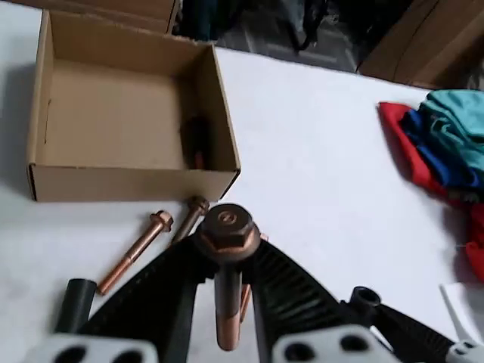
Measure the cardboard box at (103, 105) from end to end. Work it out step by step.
Physical span: about 15.1 cm
Opposite edges: (32, 105), (226, 105)
Apparent span = 226 - 32 = 194 px
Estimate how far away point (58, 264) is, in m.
0.24
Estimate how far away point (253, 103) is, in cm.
41.4
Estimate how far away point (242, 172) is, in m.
0.35
